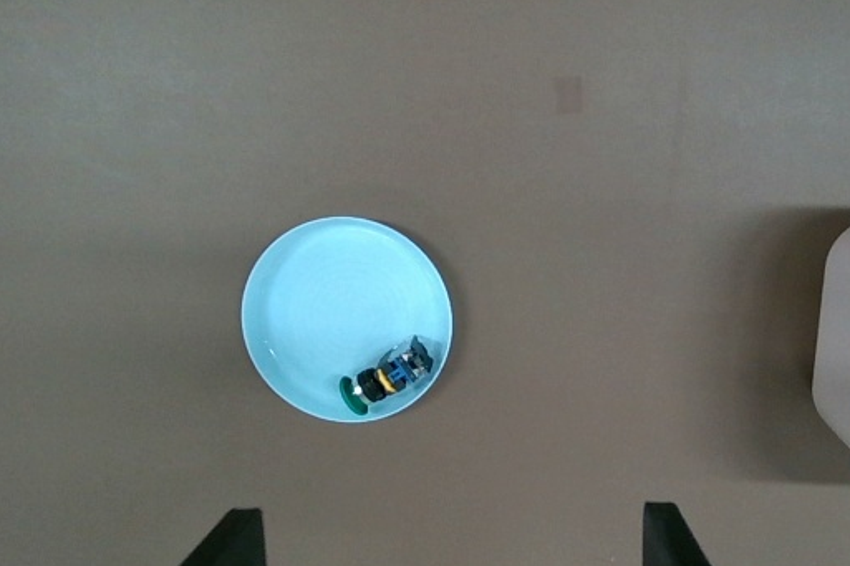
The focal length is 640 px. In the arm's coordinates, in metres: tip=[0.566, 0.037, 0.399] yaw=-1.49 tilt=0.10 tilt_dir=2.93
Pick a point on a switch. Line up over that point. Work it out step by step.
Switch: at (381, 379)
Where the gripper would land: (500, 261)
Gap right in the picture ≈ -0.101 m
Gap up in the picture ≈ -0.094 m
Picture right, in the arm's axes = (cos(yaw), sin(yaw)) = (cos(-1.49), sin(-1.49)) = (0.081, -0.997)
Picture up, in the arm's axes = (-sin(yaw), cos(yaw)) = (0.997, 0.081)
Move = gap right · picture right + gap up · picture up = -0.101 · (0.081, -0.997) + (-0.094) · (0.997, 0.081) = (-0.102, 0.093) m
New position = tip + move = (0.566, 0.037) + (-0.102, 0.093) = (0.464, 0.130) m
Distance to move = √((-0.102)² + 0.093²) = 0.138 m
Lined up before the move (within 0.02 m)? 0.138 ≥ 0.02, so no
